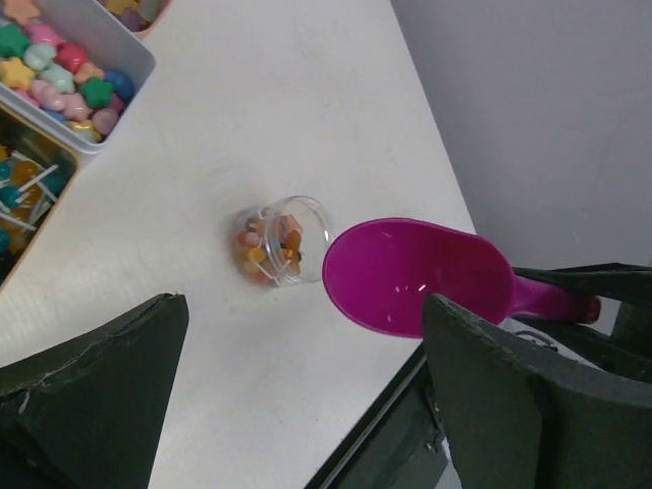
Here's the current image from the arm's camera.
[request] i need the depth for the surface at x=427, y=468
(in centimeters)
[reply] 57.8 cm
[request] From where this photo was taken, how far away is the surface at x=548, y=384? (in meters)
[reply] 0.075 m
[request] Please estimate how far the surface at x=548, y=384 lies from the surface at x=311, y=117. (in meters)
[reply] 0.500 m
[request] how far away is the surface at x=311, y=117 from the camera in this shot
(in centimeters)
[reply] 53.9 cm
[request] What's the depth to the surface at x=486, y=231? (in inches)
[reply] 35.3 in
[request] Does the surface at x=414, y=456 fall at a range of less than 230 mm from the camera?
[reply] no
